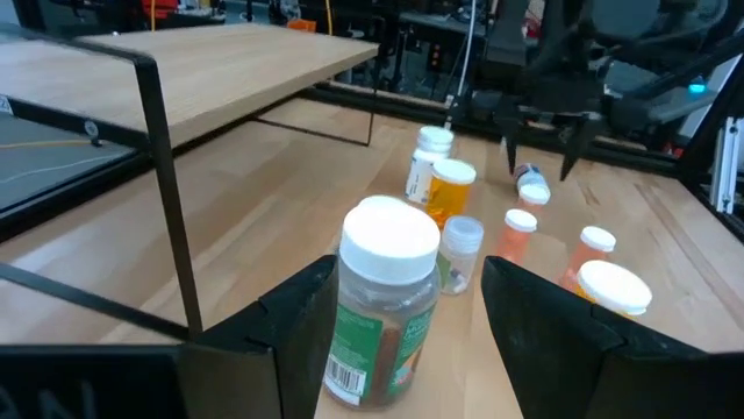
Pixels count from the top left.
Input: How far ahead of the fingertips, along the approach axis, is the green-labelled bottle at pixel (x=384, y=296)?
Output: 62 millimeters more.
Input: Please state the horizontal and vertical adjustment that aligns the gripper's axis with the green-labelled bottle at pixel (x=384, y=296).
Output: It's 6 millimeters to the left and 45 millimeters down.
